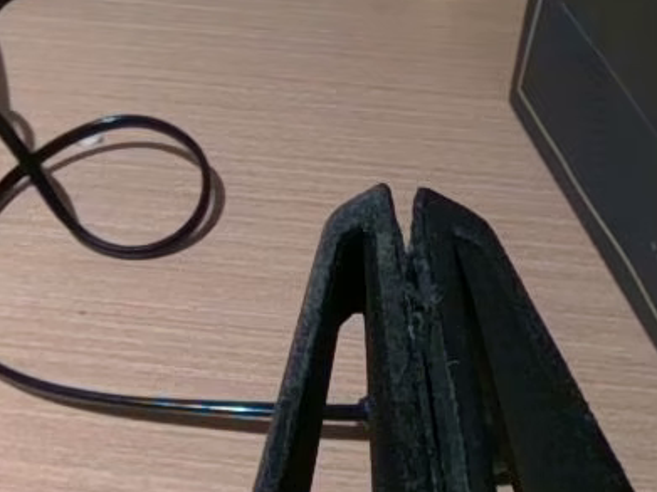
(1) Distance of the spot at (273, 4) from the lens? Tell me briefly.
Solution: Close to 489 mm.
(2) Estimate the camera's range to the spot at (375, 106). Tell me briefly.
Solution: It's roughly 431 mm from the lens.
(3) Say how far the spot at (301, 126) is from the spot at (190, 403). Tell me briefly.
Solution: Around 145 mm.
(4) how far apart the spot at (469, 34) and the spot at (578, 54)
Tell me briefly.
Solution: Just about 116 mm.
(5) Of the spot at (301, 126) and the spot at (160, 291), which is a longer way from the camera? Tell me briefly.
Solution: The spot at (301, 126).
(6) how far between the spot at (160, 291) and the spot at (375, 106)
Tell me briefly.
Solution: 130 mm or so.
